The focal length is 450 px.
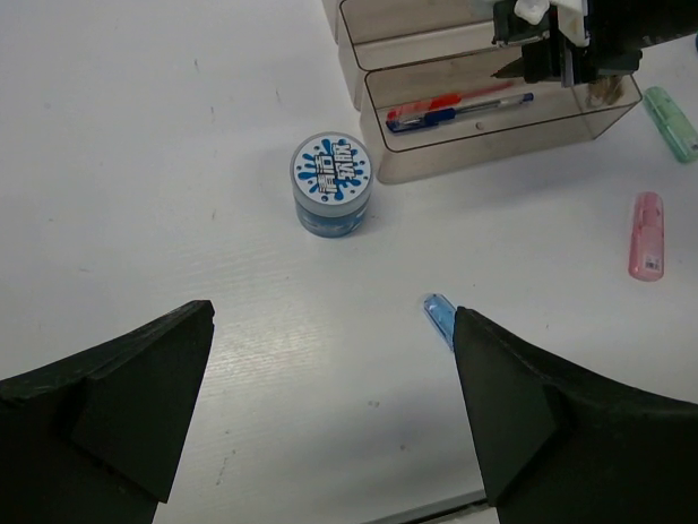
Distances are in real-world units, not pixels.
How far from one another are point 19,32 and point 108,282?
27.6cm

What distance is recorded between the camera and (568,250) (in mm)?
402

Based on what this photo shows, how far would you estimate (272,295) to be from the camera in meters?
0.377

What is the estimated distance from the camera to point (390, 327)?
37.5 centimetres

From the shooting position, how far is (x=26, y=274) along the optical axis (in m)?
0.370

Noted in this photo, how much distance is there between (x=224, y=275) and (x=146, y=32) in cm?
26.6

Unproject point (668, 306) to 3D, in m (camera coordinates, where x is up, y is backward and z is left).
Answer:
(-0.040, -0.393, -0.286)

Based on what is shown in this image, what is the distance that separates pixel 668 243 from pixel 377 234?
0.893ft

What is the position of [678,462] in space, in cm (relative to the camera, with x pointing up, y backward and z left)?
(-2.3, -5.0, -3.8)

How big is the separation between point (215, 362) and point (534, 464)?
1.032 ft

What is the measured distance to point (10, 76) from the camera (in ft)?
1.371

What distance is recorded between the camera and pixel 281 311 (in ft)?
1.226

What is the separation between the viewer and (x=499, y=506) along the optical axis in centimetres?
10.2

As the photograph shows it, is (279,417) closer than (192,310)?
No

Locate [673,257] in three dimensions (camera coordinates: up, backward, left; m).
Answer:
(0.004, -0.406, -0.300)

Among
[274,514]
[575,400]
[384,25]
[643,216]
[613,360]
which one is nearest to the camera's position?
[575,400]

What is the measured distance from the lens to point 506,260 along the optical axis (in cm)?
39.6

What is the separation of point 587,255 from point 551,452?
0.375 meters

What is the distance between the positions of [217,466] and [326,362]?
115 mm

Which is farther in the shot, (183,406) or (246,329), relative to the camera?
(246,329)

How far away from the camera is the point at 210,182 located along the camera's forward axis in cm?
40.0

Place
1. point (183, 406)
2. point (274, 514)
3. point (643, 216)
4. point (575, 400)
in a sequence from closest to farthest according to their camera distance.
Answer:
point (575, 400) → point (183, 406) → point (274, 514) → point (643, 216)
